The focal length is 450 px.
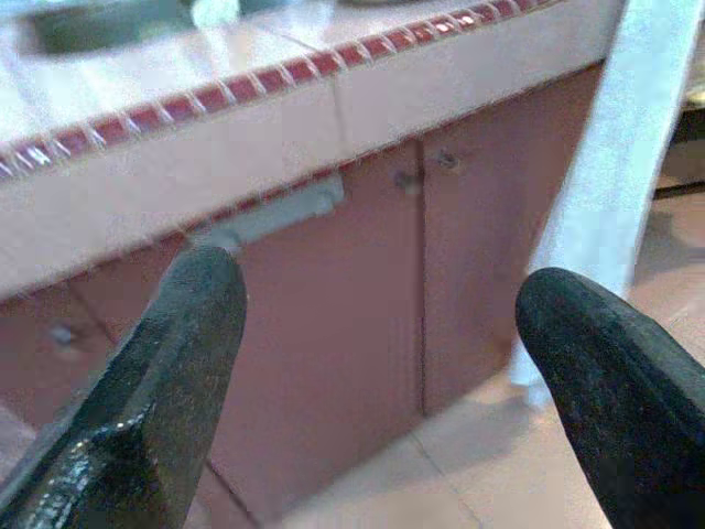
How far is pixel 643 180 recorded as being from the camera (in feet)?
1.606

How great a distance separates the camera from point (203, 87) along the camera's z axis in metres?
0.270

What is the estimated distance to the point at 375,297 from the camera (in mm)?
547

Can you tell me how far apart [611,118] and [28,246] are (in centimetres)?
50.3

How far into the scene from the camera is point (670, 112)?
0.446 metres

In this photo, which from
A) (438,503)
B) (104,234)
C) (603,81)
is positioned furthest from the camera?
(438,503)

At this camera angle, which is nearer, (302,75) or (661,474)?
(661,474)

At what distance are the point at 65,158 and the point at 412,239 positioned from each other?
14.12 inches

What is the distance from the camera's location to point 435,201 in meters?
0.497

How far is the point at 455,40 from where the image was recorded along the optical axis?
325 mm

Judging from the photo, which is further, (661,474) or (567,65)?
(567,65)

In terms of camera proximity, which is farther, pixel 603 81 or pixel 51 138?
pixel 603 81

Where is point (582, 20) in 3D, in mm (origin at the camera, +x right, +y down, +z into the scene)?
(198, -214, 385)

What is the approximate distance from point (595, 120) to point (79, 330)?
0.517 metres

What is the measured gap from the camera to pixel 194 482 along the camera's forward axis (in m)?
0.071

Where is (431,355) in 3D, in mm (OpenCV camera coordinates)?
(122, 150, 727)

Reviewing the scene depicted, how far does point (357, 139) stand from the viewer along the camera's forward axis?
0.332 metres

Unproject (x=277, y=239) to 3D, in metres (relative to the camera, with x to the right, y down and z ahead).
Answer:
(-0.073, -0.022, 0.408)

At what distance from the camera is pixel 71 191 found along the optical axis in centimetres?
24.7

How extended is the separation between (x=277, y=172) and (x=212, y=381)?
0.251 meters

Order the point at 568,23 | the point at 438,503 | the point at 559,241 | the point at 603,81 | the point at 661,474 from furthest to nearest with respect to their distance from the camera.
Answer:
the point at 438,503
the point at 559,241
the point at 603,81
the point at 568,23
the point at 661,474

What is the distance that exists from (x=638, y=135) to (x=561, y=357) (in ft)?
1.551
